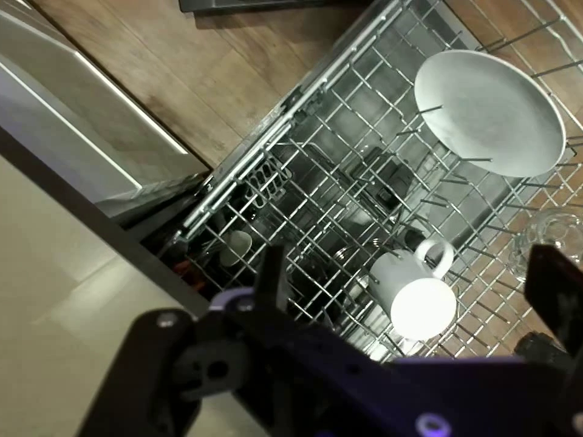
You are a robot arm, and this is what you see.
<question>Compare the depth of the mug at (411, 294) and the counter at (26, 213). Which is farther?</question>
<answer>the mug</answer>
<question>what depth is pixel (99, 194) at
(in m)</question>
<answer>0.383 m</answer>
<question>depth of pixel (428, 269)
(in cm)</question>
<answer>53.6 cm</answer>
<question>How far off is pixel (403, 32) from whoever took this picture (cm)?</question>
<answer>61.4 cm</answer>
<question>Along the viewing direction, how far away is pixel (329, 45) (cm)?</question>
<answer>117.5 cm</answer>
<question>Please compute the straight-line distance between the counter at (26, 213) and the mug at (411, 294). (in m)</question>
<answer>0.387 m</answer>
